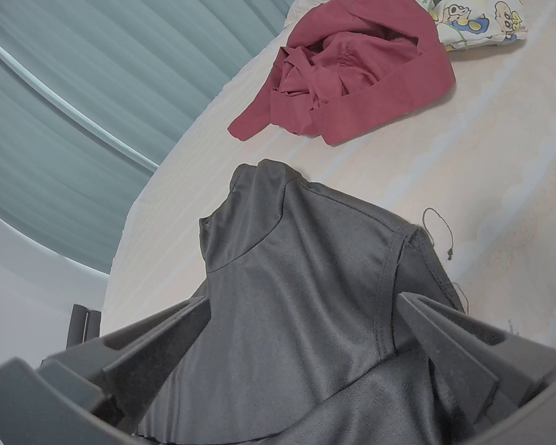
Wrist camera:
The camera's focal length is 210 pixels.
**Guess how far point column 285, row 200 is from the lens. [centimetres] No need to be exact. Don't use digits.**
twenty-one centimetres

**Give me the depth of point column 486, row 244. [centimetres] No need to be exact. Don't use digits.**
ten centimetres

**Is the gap between the camera and point column 192, row 120 smaller than 300 centimetres?**
yes

**From the camera, how far is point column 117, row 127 (centimetres)? No need to be exact. Don't use digits.**
one hundred fifteen centimetres

**Report the depth difference of point column 152, row 174 with respect to point column 227, row 64. [centimetres] No need to be exact. Don't use digits.**
thirty-seven centimetres

**How far does point column 291, row 386 lie from the point of view of this shot (centimetres)? No need to be exact. Don't use digits.**
fourteen centimetres

